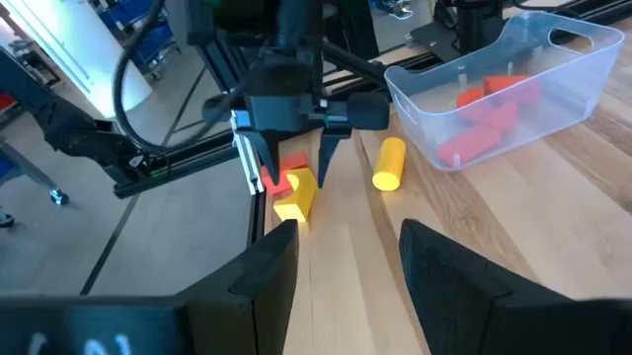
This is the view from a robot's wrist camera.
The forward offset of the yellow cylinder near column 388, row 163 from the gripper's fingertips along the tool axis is 0.24 m.
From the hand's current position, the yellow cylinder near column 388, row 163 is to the right.
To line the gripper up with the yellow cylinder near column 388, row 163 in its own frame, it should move 0.07 m to the right and 0.05 m down.
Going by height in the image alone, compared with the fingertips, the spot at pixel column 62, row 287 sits lower.
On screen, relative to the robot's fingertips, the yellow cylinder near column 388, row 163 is higher.
